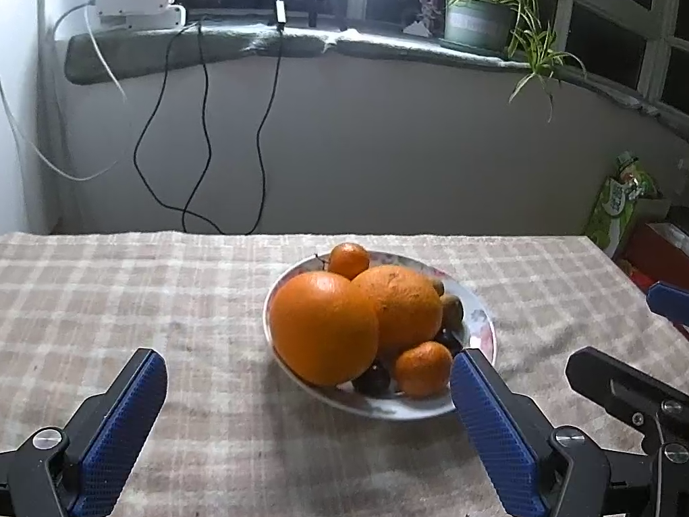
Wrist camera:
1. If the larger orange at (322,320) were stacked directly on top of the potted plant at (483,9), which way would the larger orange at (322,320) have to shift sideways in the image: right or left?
right
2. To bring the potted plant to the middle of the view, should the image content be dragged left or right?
left
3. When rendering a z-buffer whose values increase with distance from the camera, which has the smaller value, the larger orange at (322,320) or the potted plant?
the larger orange
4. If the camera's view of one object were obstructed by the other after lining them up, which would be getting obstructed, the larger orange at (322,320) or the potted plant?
the potted plant
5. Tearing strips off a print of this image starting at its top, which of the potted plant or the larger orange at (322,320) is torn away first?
the potted plant
